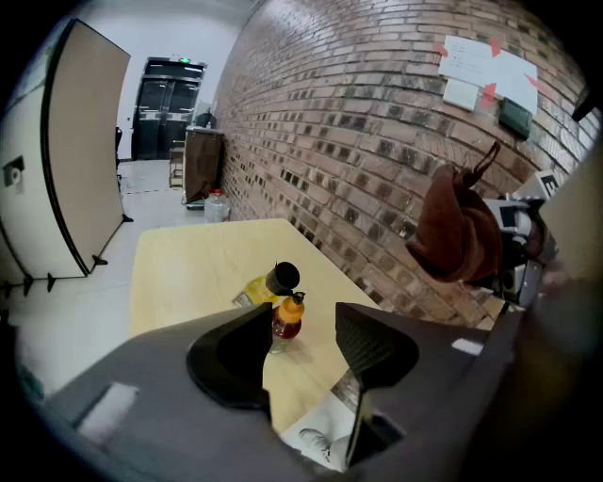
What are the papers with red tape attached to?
The brick wall

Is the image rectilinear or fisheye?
Fisheye, with dark corners

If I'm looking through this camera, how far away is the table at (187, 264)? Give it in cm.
Estimated at 31.7 centimeters.

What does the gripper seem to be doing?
Reaching for a bottle

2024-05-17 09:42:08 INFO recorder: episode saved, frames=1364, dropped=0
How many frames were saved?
1364 frames

